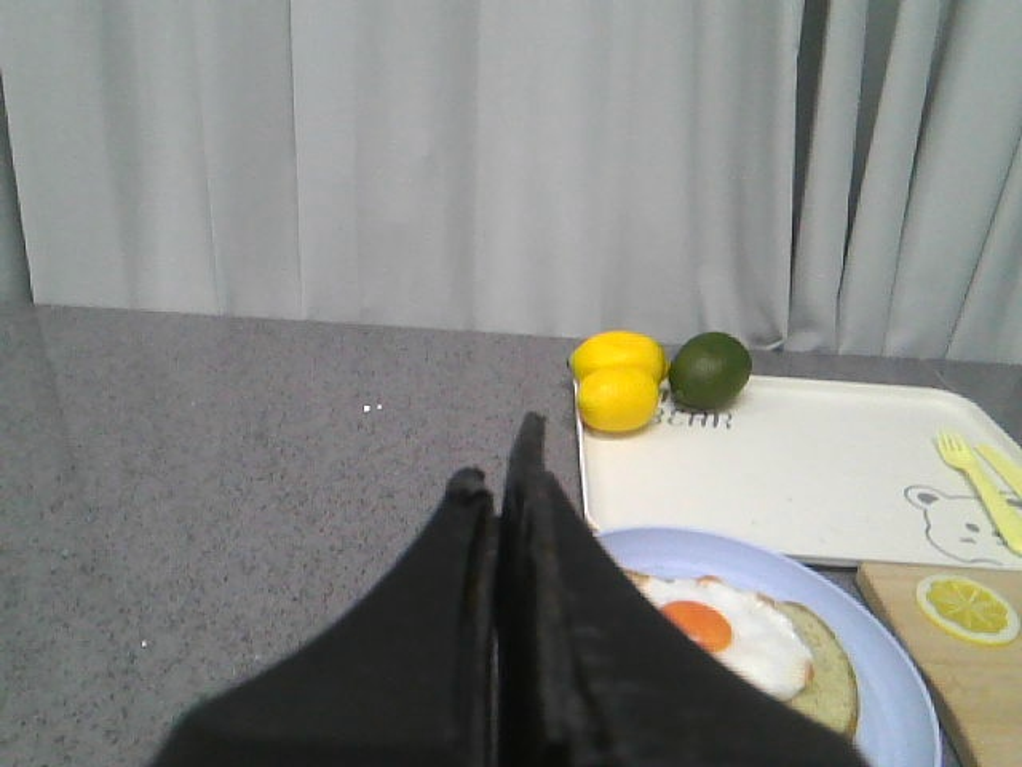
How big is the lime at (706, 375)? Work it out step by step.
True span ≈ 7.4 cm
Opposite edges: (687, 404), (732, 337)
Apparent span = √((732 − 687)² + (404 − 337)²) = 81 px
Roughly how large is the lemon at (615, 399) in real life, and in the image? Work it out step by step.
True span ≈ 6.7 cm
Opposite edges: (577, 399), (657, 399)
Apparent span = 657 − 577 = 80 px
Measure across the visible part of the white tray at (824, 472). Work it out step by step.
True span ≈ 30.9 cm
Opposite edges: (581, 455), (965, 482)
Apparent span = √((965 − 581)² + (482 − 455)²) = 385 px
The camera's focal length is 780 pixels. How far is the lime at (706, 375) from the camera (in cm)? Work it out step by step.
Depth = focal length × true span ÷ apparent span = 780 × 7.4 ÷ 81 = 71.3 cm
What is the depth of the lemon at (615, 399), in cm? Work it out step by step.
Depth = focal length × true span ÷ apparent span = 780 × 6.7 ÷ 80 = 65.3 cm
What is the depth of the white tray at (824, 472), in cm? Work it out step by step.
Depth = focal length × true span ÷ apparent span = 780 × 30.9 ÷ 385 = 62.6 cm
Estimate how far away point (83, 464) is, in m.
0.598
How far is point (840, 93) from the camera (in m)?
0.733
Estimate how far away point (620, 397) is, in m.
0.647
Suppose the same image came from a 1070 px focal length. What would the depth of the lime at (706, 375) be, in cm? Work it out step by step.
Depth = focal length × true span ÷ apparent span = 1070 × 7.4 ÷ 81 = 97.8 cm
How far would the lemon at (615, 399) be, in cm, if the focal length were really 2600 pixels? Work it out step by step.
Depth = focal length × true span ÷ apparent span = 2600 × 6.7 ÷ 80 = 217.8 cm
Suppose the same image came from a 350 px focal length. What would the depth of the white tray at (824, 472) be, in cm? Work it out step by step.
Depth = focal length × true span ÷ apparent span = 350 × 30.9 ÷ 385 = 28.1 cm
